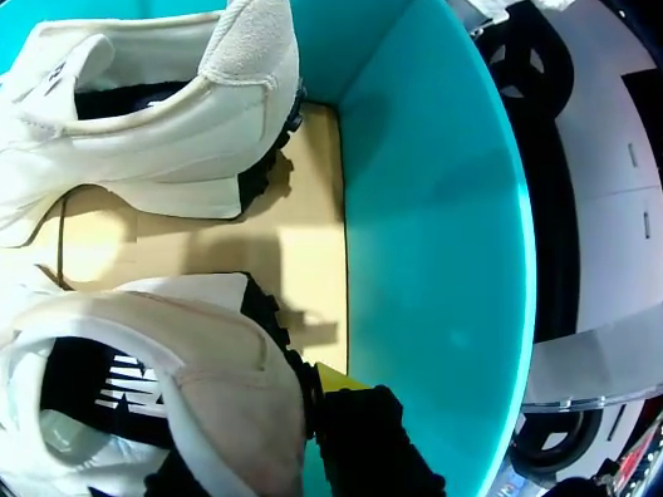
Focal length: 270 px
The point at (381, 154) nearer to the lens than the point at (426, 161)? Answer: nope
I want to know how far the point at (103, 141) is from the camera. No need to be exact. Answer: approx. 6 cm
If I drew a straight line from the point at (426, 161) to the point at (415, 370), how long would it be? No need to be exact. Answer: approx. 10 cm
